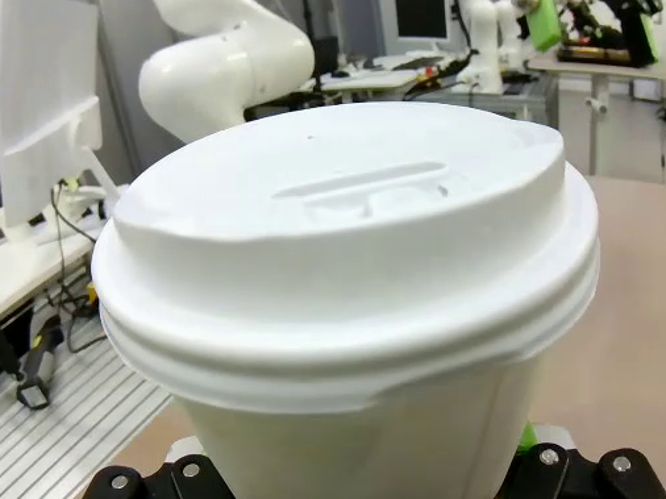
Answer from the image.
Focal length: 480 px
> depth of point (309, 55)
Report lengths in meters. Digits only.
0.639
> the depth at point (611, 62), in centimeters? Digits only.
156.4
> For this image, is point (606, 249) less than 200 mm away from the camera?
no
